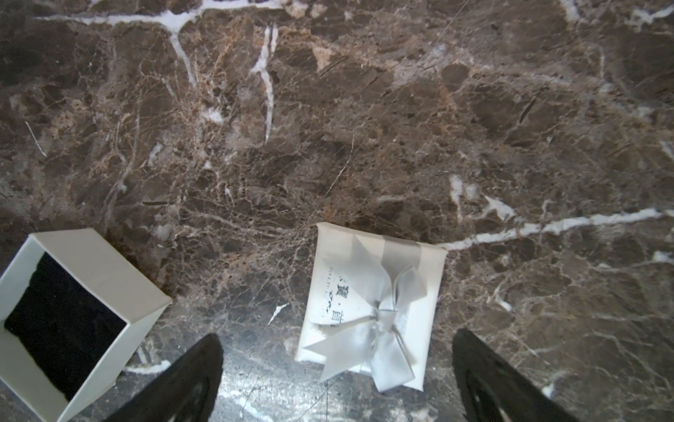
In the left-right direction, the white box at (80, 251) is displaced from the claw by 15.4 cm left.
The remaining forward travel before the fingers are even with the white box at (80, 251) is 5.2 cm.
